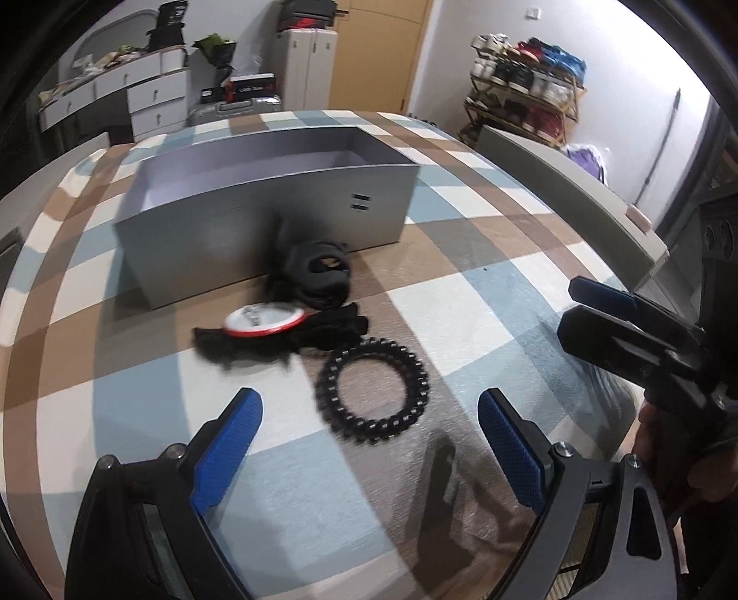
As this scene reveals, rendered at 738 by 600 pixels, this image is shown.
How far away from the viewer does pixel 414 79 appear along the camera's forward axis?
1741 millimetres

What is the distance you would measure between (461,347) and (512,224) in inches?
7.56

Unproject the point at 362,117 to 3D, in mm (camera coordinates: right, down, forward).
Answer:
(-14, -392, 464)

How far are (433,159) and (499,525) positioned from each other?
409 millimetres

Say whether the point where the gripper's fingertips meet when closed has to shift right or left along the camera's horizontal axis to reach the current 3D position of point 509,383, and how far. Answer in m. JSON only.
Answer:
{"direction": "right", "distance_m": 0.080}

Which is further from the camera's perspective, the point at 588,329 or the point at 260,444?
the point at 260,444

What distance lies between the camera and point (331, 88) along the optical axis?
5.272 feet

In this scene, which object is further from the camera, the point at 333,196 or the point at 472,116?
the point at 472,116

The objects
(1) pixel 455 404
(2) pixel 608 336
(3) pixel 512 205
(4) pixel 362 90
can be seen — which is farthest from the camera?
(4) pixel 362 90

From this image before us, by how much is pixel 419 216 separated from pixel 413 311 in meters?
0.111

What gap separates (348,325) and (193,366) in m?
0.082

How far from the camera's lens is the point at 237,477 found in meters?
0.095

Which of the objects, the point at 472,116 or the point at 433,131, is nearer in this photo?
the point at 433,131

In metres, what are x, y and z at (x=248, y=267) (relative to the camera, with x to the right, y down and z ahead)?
(-0.071, -0.028, 0.154)

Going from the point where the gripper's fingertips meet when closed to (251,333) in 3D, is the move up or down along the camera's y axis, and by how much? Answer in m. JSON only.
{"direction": "up", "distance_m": 0.027}

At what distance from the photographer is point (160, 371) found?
0.115 meters

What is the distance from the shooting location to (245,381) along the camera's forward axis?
123 mm

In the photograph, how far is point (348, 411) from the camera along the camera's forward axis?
11.8 centimetres

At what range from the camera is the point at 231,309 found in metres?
0.147

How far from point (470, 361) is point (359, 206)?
0.366 ft

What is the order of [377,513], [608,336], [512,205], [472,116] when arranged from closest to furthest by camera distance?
1. [608,336]
2. [377,513]
3. [512,205]
4. [472,116]

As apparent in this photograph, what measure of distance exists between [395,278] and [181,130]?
516 mm

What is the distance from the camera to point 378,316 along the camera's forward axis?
161 millimetres

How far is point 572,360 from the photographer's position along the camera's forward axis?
0.536 ft

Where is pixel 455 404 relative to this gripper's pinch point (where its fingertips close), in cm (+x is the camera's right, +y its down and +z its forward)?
(4.3, 1.0, 0.3)

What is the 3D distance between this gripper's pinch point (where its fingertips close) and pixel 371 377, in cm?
0.7

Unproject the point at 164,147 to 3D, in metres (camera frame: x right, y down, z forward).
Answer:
(-0.325, -0.267, 0.302)
